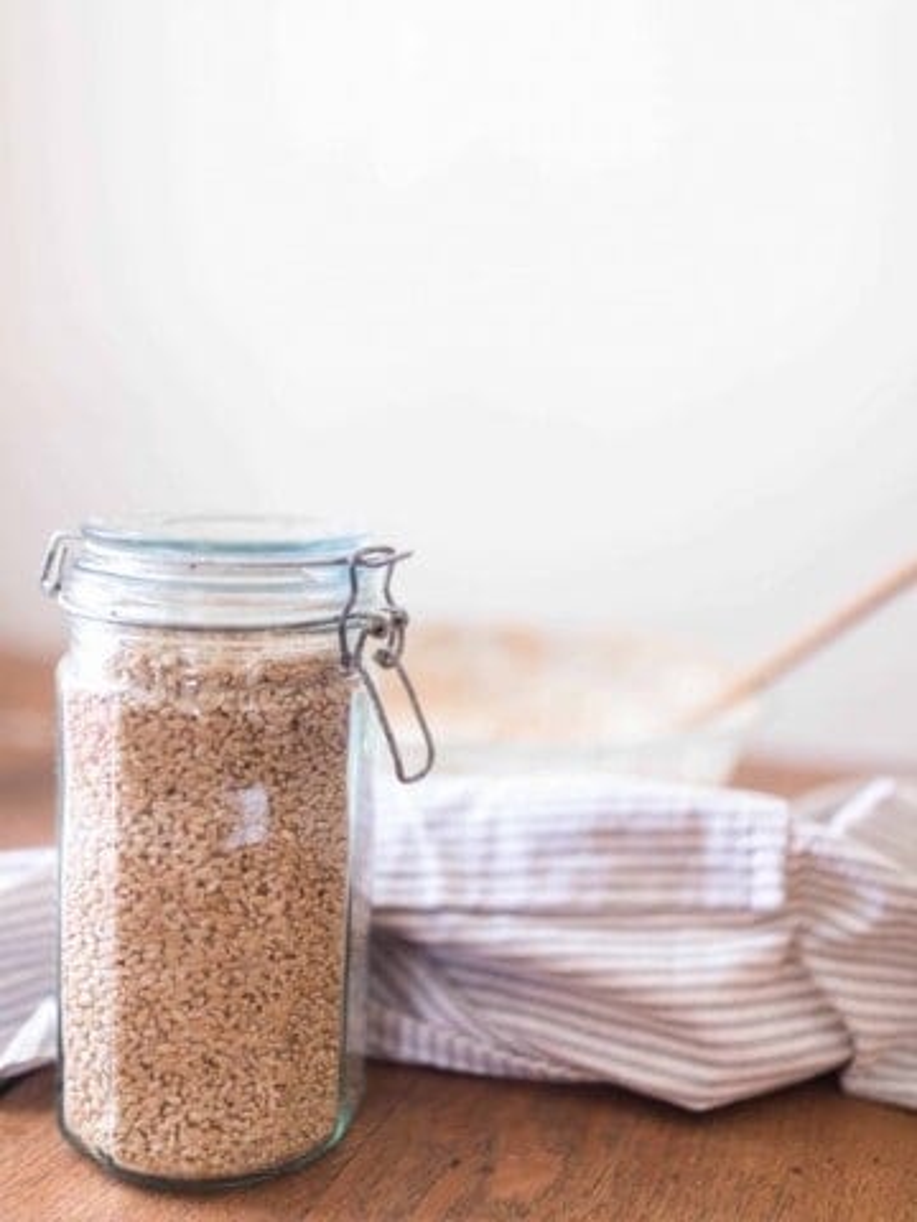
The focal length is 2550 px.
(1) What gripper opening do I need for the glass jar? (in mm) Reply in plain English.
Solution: To fit around the glass jar, the fingers should spread 93 mm.
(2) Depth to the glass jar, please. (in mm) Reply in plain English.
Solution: The glass jar lies at roughly 761 mm from the camera.
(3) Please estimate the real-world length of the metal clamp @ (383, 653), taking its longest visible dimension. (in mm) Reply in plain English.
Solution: Measured end to end, the metal clamp @ (383, 653) is approximately 75 mm.
